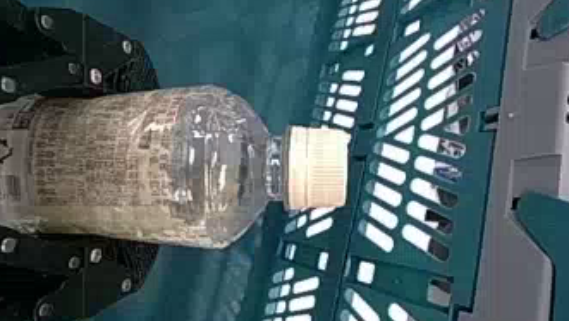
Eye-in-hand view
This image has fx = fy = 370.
Work out whether the surface at (78, 76) or the surface at (550, 103) is the more distant one.
Answer: the surface at (550, 103)
Work out whether the surface at (12, 182) or the surface at (380, 151) is the more distant one.
Answer: the surface at (380, 151)
Work out whether the surface at (329, 18) or the surface at (397, 38) is the more distant one.
Answer: the surface at (329, 18)
Can you tell how far the surface at (124, 196) is from the camera in mm? A rough figure will do. Write numbers in words.
Answer: one hundred thirty-one millimetres
